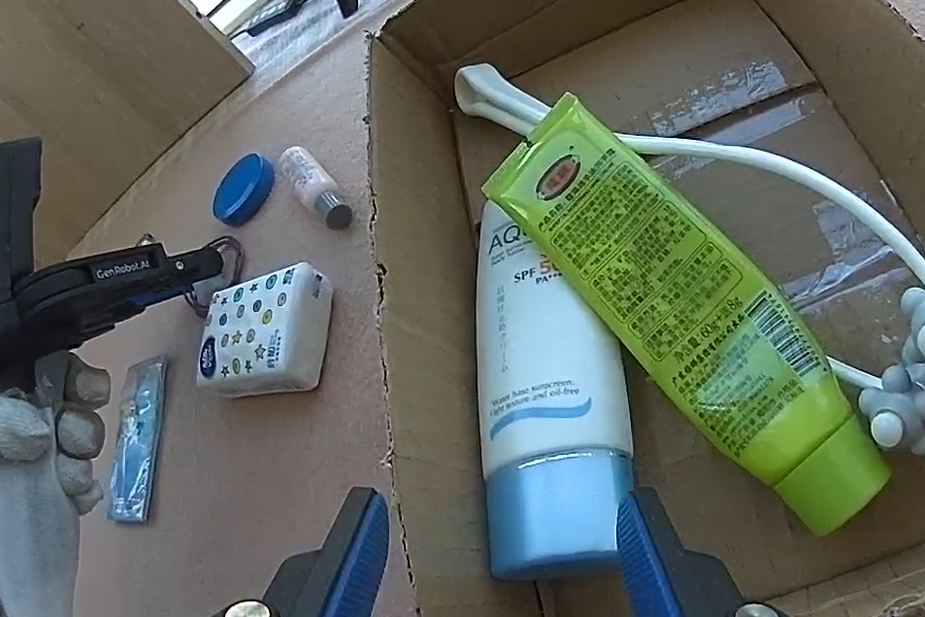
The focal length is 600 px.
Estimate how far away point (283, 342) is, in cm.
25.0
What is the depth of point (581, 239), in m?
0.18
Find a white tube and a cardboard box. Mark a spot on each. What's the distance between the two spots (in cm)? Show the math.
White tube: pixel (547, 363), depth ≈ 17.2 cm
Cardboard box: pixel (677, 4), depth ≈ 23.5 cm
Gap in the image plane ≈ 17.7 cm
Depth gap = 23.5 − 17.2 = 6.3 cm
Total distance = √(gap in the image plane² + depth gap²) = √(17.7² + 6.3²) = 18.8 cm
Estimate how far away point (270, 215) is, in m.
0.34
